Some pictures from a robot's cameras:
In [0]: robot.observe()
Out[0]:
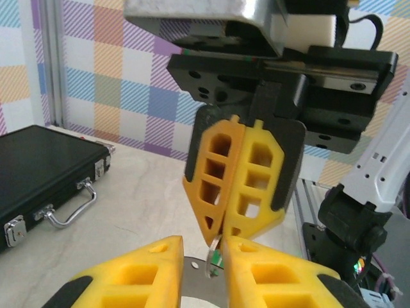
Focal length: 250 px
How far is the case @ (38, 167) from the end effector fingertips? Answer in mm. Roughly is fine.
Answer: I'd put it at 445 mm.
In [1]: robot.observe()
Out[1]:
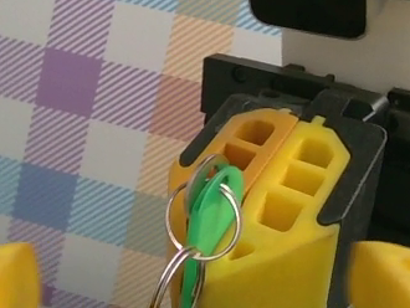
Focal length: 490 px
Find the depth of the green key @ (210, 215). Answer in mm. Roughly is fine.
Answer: The green key @ (210, 215) sits about 119 mm away.
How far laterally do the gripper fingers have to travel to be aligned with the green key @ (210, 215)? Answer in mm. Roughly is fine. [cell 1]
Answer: 4 mm to the right, approximately.
